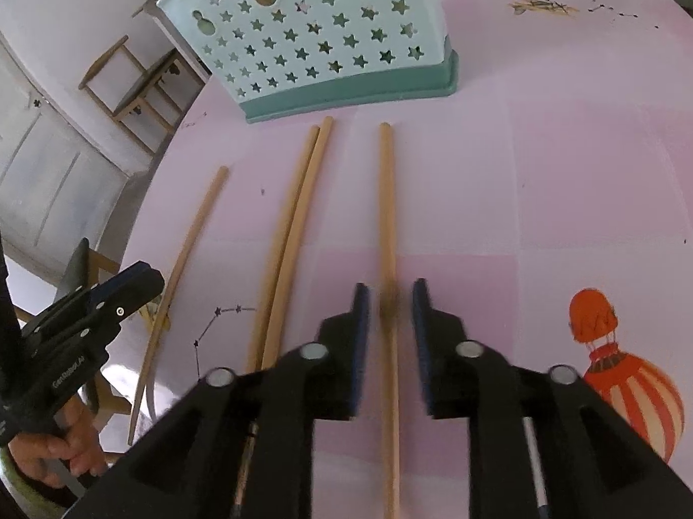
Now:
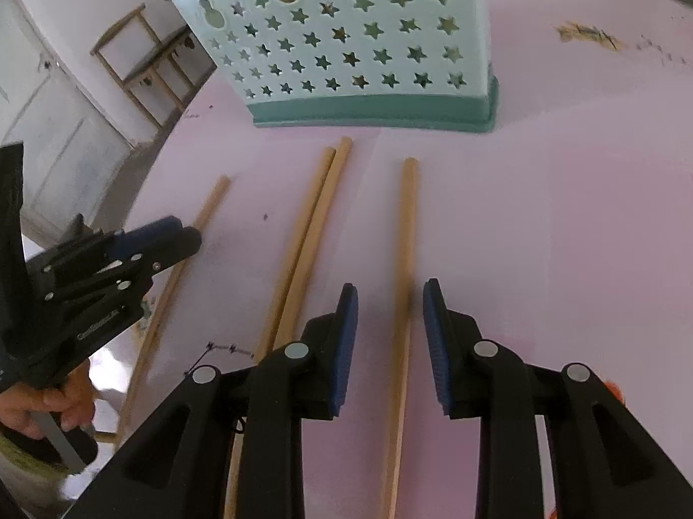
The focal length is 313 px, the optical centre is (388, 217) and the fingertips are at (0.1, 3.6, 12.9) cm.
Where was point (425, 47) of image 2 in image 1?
[385, 28]
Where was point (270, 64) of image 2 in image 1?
[257, 62]
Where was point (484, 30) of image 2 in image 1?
[434, 7]
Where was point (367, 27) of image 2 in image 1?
[335, 17]
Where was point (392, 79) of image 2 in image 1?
[361, 60]
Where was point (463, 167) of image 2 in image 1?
[431, 124]
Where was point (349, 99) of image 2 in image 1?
[327, 84]
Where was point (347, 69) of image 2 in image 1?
[322, 57]
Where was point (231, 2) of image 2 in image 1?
[220, 11]
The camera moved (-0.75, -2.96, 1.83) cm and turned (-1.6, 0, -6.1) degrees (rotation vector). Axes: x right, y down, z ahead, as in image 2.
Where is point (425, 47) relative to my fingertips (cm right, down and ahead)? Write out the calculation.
In image 1: (385, 28)
Lens distortion: too large to triangulate
Estimated depth ≈ 12.9 cm
Right of the camera ≈ 1.7 cm
Down from the camera ≈ -7.9 cm
Offset = (right, down, depth) − fingertips = (1.7, -7.9, 12.9) − (0.1, 3.6, 12.9) = (1.6, -11.5, 0.0) cm
Between the fingers? no
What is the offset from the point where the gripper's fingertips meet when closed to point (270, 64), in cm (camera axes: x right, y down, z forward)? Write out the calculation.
In image 1: (257, 62)
Lens distortion: too large to triangulate
Estimated depth ≈ 16.2 cm
Right of the camera ≈ -7.1 cm
Down from the camera ≈ -9.2 cm
Offset = (right, down, depth) − fingertips = (-7.1, -9.2, 16.2) − (0.1, 3.6, 12.9) = (-7.2, -12.8, 3.3) cm
Between the fingers? no
